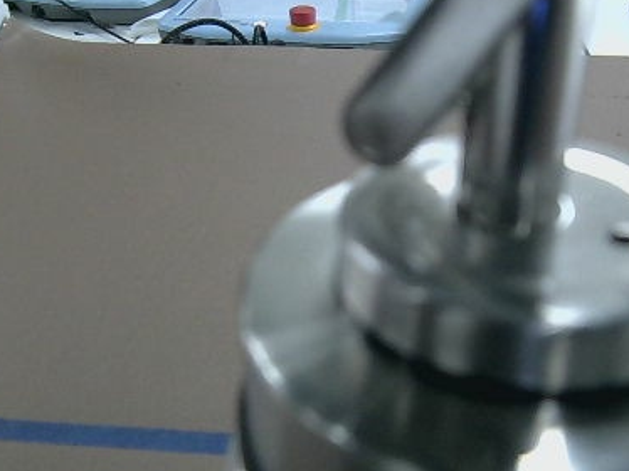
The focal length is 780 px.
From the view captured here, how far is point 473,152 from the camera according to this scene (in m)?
0.128

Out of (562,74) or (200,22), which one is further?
(200,22)

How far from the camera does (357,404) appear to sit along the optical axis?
122 millimetres

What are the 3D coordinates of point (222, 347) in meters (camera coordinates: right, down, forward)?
(-0.037, 0.046, 0.317)

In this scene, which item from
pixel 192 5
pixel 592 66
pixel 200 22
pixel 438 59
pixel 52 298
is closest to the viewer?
pixel 438 59

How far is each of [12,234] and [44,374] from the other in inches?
4.43

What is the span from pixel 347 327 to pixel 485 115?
0.140 feet

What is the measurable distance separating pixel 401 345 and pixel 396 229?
0.021 metres

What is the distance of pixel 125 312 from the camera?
33.9cm

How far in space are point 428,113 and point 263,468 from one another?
6.6 cm

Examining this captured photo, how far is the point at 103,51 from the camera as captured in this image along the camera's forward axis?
2.016 ft

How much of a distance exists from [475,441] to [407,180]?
52 millimetres

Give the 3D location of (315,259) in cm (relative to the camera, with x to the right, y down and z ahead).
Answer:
(0.0, 0.5, 15.0)

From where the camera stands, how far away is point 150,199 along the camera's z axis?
1.379 ft

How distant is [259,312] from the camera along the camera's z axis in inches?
5.56

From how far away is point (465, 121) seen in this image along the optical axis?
0.128 meters

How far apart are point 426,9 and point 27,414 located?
0.775 ft

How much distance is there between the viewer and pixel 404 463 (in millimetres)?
114

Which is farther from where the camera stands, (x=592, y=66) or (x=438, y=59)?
(x=592, y=66)

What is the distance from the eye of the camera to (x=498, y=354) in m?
0.118

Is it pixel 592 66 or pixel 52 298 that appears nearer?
pixel 52 298

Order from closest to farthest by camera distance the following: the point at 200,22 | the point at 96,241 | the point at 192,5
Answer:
the point at 96,241
the point at 200,22
the point at 192,5

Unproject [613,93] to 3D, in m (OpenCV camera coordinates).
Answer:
(0.202, -0.096, 0.523)
